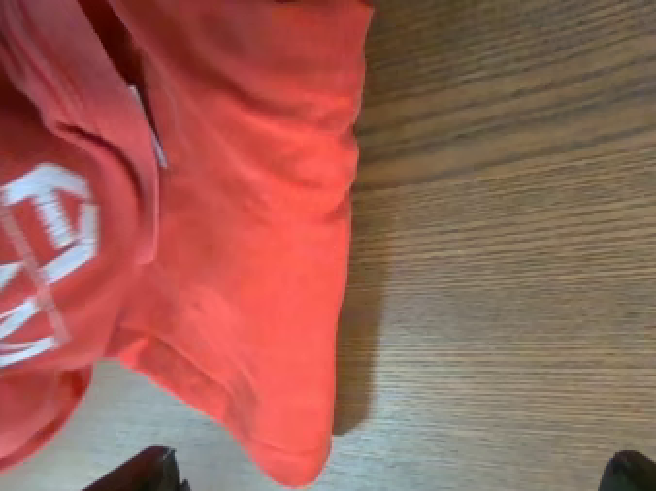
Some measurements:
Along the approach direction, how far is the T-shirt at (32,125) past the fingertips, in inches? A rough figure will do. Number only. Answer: 5
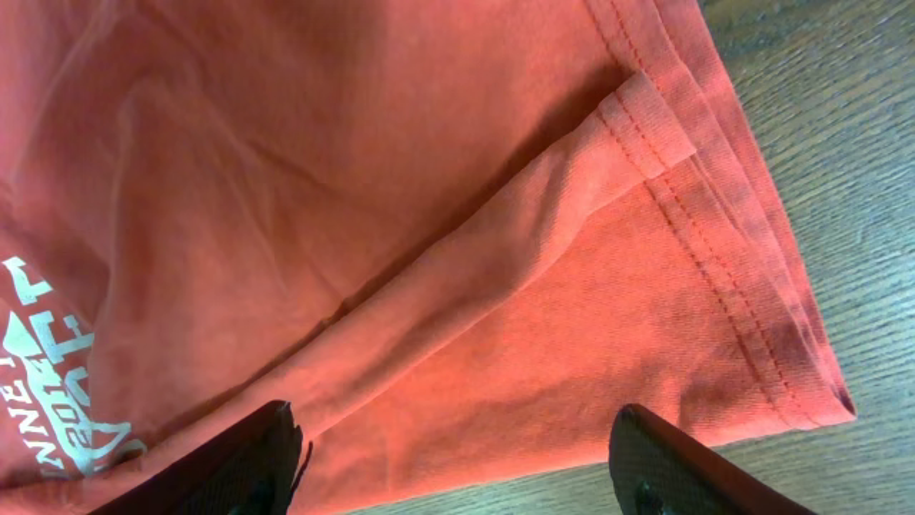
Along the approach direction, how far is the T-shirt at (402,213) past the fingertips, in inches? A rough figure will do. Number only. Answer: 4
